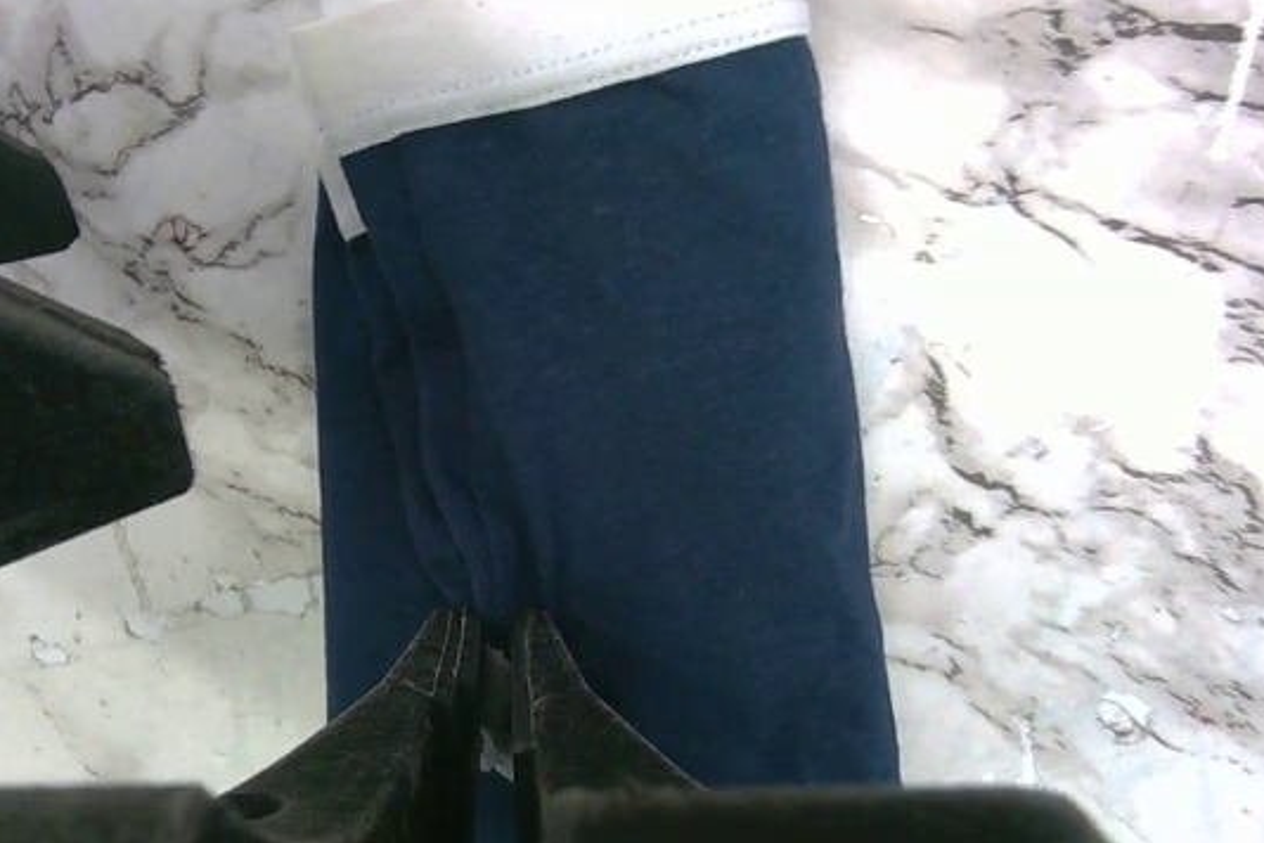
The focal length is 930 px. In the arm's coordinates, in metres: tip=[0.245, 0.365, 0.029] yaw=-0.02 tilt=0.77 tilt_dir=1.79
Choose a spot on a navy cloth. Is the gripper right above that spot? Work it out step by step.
Navy cloth: pixel (588, 417)
Spot straight below the gripper: (520, 615)
Offset right in the picture ≈ 0.016 m
Offset up in the picture ≈ 0.035 m
Picture right, in the arm's axes = (cos(yaw), sin(yaw)) = (cos(-0.02), sin(-0.02)) = (1.000, -0.020)
Picture up, in the arm's axes = (-sin(yaw), cos(yaw)) = (0.020, 1.000)
Move = offset right × picture right + offset up × picture up = 0.016 × (1.000, -0.020) + 0.035 × (0.020, 1.000) = (0.017, 0.035) m
Target = tip + move = (0.245, 0.365) + (0.017, 0.035) = (0.262, 0.400) m
Distance to move = √(0.017² + 0.035²) = 0.039 m
Lined up (within 0.02 m)? 0.039 ≥ 0.02, so no
